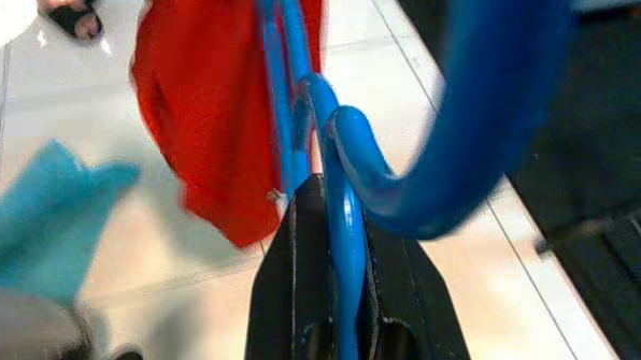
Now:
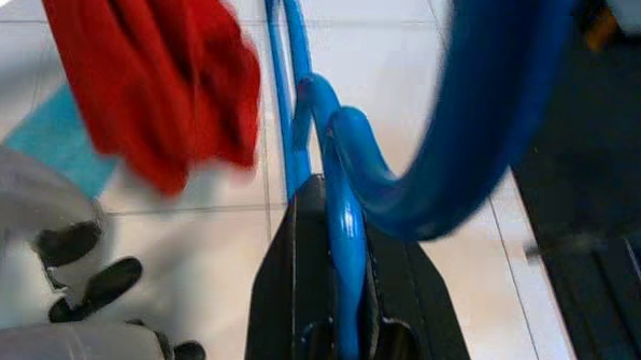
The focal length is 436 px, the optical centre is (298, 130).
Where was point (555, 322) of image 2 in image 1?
[583, 317]
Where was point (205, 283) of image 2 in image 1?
[215, 359]
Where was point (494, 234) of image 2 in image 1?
[498, 234]
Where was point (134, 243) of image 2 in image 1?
[128, 332]
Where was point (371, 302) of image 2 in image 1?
on the gripper
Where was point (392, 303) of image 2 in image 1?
on the gripper
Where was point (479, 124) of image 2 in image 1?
on the gripper
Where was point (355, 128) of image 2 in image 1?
on the gripper
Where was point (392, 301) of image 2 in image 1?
on the gripper
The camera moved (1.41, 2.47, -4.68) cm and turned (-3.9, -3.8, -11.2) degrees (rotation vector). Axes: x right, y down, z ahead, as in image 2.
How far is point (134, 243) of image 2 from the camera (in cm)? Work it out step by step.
Match in image 1: (128, 332)
Lens distortion: small
Without the rotation = (128, 332) rotated by (3.9, 3.8, 11.2) degrees = (133, 261)
Shift in y = 261 - 243 = 18 px
Pixels from centre = 261 - 130 = 131 px
Depth = (focal length * move down - pixels from centre * move ahead) / shift = (436 * 2.47 - 131 * (-4.68)) / 18 = (1076.92 - (-613.08)) / 18 = 1690 / 18 = 93.9 cm
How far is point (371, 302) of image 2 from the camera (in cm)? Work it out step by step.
Match in image 1: it moves with the camera, so can't triangulate
Depth by eye ≈ 6.7 cm
